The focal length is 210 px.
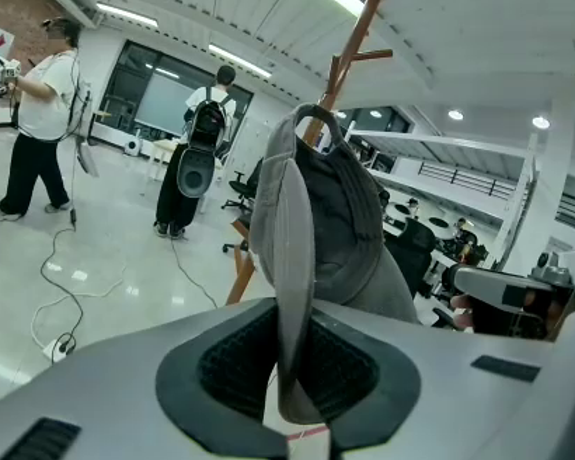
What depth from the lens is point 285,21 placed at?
1945mm

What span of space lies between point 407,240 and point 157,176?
12.989 ft

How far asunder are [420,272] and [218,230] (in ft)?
7.57

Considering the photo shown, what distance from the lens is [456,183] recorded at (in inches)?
228.00

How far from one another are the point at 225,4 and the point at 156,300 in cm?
356.0

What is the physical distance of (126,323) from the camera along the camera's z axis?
1.03 metres

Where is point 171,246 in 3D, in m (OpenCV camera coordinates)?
(-1.138, 0.184, 1.940)

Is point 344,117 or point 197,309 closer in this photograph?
point 197,309

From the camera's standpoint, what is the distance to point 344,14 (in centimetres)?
152.4

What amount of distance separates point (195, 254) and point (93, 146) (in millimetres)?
4103

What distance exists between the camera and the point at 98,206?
1.83 meters

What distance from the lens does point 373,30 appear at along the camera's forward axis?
1423 millimetres

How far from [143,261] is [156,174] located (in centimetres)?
261.2

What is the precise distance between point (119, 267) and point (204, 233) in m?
1.18

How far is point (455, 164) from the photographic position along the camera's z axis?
5.901ft

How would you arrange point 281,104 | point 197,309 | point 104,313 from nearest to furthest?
point 104,313 < point 197,309 < point 281,104

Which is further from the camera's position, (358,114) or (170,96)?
(358,114)

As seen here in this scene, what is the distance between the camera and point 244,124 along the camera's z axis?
4.54 m

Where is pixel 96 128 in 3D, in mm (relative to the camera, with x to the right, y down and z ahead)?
(-4419, -2187, 3421)

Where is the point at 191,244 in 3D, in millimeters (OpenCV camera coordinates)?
(-1015, 175, 2134)

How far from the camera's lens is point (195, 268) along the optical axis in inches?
71.75

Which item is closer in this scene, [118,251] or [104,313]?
[104,313]

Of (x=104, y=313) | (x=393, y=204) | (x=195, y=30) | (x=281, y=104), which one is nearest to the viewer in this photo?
(x=104, y=313)
